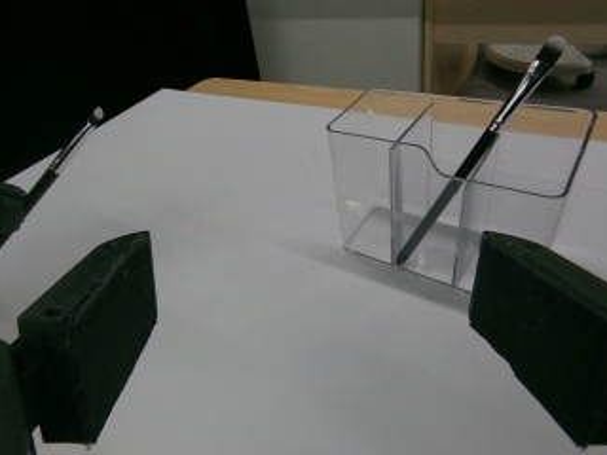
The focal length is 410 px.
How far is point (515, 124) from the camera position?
0.242 meters

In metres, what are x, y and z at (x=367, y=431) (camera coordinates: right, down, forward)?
(0.032, 0.104, 0.211)

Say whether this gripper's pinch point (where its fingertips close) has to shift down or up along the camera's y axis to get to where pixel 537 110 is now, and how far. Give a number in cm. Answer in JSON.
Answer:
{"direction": "up", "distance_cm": 7.0}

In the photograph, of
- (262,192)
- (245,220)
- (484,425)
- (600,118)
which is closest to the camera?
(484,425)

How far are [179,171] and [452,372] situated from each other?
33.7cm

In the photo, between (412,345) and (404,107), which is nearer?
(412,345)

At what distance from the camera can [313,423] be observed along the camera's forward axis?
21.8 cm

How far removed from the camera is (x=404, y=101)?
270mm

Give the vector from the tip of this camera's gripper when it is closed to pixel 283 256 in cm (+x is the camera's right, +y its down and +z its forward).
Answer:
(-1.7, 1.6, 20.5)

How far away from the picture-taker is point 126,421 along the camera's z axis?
0.232 meters

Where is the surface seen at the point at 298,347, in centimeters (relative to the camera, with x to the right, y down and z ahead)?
(-0.3, 7.4, 25.5)

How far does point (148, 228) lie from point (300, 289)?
6.67 inches

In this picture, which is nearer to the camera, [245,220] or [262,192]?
[245,220]

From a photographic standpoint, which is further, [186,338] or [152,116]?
[152,116]

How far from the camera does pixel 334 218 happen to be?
342mm

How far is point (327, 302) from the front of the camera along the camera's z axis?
0.278m

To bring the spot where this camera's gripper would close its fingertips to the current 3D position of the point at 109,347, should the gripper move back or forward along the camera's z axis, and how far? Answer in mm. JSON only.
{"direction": "back", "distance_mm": 40}

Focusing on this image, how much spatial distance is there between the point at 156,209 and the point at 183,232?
55mm

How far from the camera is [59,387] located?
0.203 feet

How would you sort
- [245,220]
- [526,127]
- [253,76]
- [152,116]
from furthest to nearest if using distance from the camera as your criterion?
1. [253,76]
2. [152,116]
3. [245,220]
4. [526,127]

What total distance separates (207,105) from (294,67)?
126.5 centimetres

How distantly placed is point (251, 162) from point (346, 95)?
0.674 ft

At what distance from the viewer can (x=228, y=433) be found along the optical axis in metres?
0.220

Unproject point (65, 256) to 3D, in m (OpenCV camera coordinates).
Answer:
(-0.217, 0.027, 0.360)

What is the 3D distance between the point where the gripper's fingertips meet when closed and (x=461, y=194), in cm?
13.7

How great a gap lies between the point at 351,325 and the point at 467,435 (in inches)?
3.36

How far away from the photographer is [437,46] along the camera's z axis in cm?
146.5
